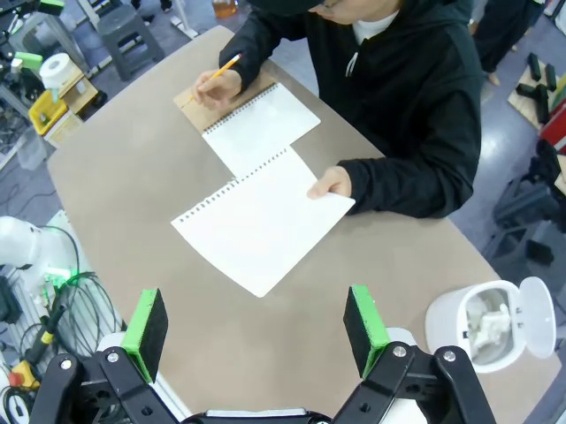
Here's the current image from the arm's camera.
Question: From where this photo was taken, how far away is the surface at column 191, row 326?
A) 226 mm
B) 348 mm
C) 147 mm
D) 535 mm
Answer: D)

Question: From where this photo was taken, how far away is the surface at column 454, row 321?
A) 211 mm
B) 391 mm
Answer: B)

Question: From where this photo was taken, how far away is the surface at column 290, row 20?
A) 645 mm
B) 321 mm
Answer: A)

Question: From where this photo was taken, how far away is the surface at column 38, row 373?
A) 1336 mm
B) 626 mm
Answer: B)

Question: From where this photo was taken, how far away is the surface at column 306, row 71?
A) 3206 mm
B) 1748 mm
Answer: B)

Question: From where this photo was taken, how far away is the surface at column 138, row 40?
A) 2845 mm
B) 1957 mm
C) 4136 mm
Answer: B)

